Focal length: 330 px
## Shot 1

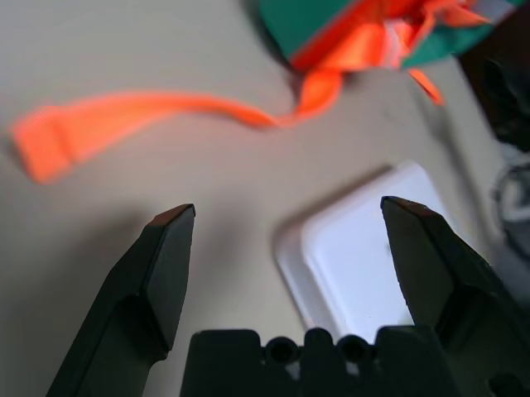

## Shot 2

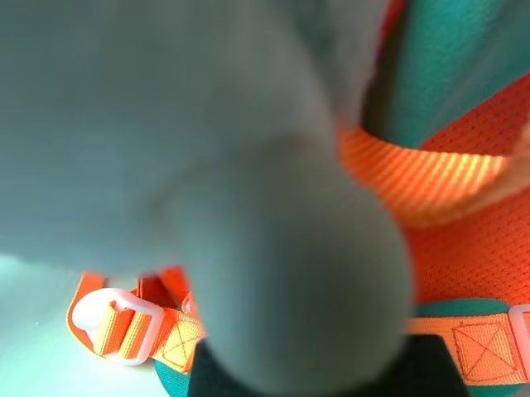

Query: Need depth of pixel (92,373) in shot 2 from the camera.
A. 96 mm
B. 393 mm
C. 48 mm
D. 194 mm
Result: D. 194 mm
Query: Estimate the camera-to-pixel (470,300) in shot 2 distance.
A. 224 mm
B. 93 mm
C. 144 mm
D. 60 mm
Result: B. 93 mm
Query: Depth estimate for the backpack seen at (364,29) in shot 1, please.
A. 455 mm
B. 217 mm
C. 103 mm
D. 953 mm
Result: B. 217 mm
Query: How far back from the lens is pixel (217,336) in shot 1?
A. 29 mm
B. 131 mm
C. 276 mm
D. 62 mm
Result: D. 62 mm
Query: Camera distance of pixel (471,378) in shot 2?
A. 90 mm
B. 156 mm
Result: A. 90 mm
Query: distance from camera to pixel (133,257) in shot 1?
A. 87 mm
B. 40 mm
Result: A. 87 mm
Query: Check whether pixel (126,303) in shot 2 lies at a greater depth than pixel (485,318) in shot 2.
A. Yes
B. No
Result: A. Yes
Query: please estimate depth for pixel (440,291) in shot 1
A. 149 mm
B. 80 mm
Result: B. 80 mm
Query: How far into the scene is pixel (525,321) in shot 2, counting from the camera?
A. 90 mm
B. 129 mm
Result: A. 90 mm
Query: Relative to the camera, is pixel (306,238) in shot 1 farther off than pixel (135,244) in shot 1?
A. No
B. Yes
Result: B. Yes
